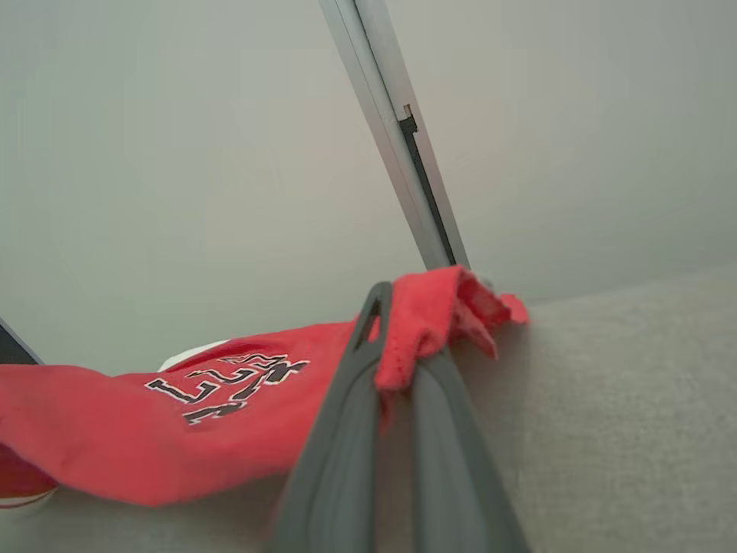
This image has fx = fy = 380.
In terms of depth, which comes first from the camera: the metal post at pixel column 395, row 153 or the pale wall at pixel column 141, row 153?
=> metal post
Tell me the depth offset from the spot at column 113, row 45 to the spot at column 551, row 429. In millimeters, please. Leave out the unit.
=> -318
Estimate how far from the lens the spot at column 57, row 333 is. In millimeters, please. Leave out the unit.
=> 868
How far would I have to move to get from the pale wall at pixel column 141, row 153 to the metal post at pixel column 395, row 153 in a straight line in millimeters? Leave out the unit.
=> 382
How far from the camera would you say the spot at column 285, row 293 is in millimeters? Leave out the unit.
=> 638
